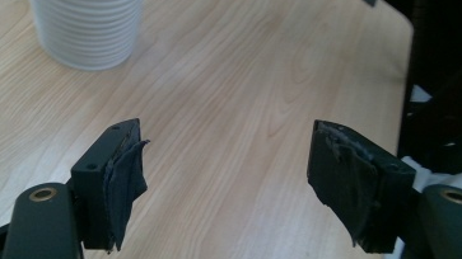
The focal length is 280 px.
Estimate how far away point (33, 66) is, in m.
0.19
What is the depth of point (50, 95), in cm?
18.8
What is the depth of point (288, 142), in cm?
23.9
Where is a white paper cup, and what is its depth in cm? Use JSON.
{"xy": [87, 13], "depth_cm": 16.1}
